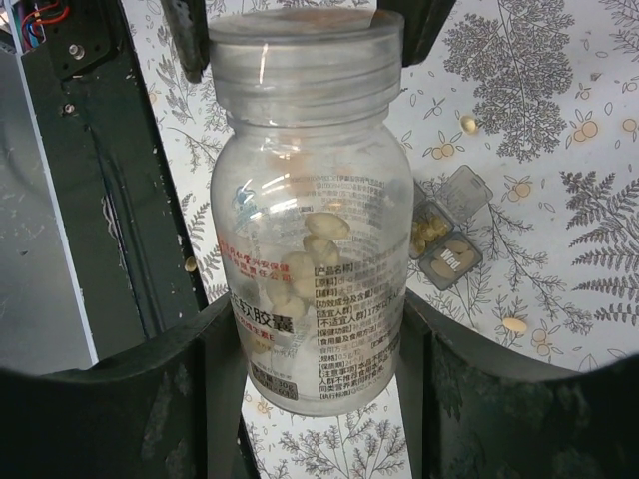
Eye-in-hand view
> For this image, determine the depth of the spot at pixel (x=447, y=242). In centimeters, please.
27.6 cm
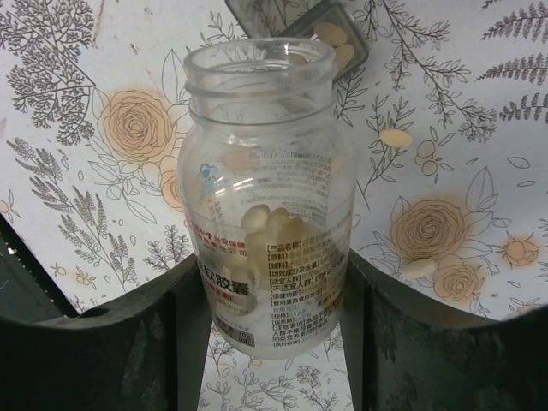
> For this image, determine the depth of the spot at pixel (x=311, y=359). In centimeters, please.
23.4 cm
